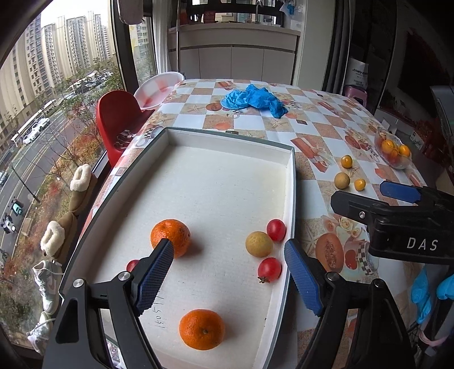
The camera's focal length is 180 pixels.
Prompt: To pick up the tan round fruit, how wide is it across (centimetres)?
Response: 2.5 cm

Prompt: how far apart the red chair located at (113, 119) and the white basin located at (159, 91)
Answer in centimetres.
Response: 60.0 cm

